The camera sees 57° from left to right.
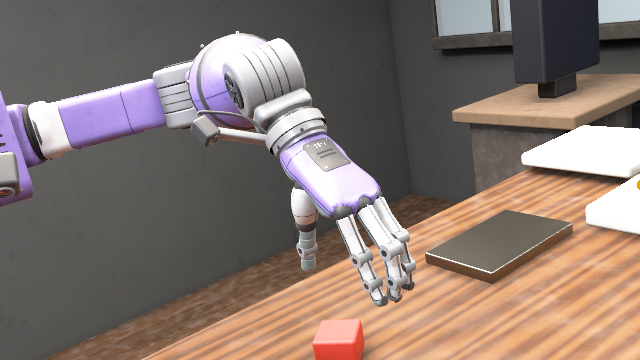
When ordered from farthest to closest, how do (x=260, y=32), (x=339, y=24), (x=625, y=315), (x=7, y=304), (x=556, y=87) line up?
(x=339, y=24) → (x=260, y=32) → (x=7, y=304) → (x=556, y=87) → (x=625, y=315)

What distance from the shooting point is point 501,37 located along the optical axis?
2558 mm

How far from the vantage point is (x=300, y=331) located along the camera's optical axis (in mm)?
753

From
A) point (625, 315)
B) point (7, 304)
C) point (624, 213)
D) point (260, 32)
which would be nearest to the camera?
point (625, 315)

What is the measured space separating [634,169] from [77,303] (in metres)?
2.066

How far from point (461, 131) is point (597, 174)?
195.7 cm

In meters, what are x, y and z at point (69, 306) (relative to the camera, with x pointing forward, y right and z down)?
(2.326, -0.987, 0.499)

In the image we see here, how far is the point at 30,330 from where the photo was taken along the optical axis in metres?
2.248

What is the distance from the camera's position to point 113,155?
2.354 metres

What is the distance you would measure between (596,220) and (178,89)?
0.649 metres

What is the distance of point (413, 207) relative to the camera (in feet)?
10.564

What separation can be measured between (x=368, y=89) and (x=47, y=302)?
182.9 centimetres

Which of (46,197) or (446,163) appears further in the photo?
(446,163)

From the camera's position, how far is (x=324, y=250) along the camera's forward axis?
285.7 cm

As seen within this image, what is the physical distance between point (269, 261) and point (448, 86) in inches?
49.35

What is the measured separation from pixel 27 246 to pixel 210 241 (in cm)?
75.9

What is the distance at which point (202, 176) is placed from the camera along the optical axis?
2604 millimetres

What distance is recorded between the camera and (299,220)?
1.924 feet

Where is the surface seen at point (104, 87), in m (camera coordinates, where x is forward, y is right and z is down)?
(2.298, -0.839, -0.360)

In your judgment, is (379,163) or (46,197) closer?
(46,197)

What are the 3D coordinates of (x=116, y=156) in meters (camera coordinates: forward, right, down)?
(2.362, -0.815, -0.094)

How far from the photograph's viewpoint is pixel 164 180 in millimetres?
2498

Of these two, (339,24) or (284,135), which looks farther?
(339,24)
